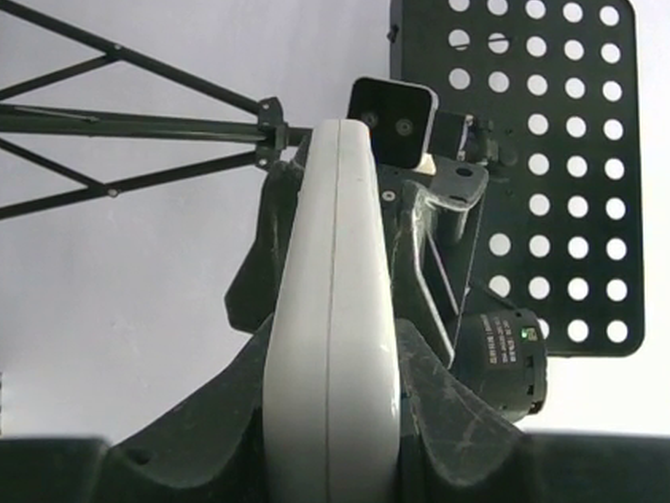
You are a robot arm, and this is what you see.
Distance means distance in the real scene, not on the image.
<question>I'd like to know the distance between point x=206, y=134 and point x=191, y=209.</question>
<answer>25 cm.</answer>
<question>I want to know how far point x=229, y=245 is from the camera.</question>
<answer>86 cm.</answer>
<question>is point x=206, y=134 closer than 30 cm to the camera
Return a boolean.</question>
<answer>False</answer>
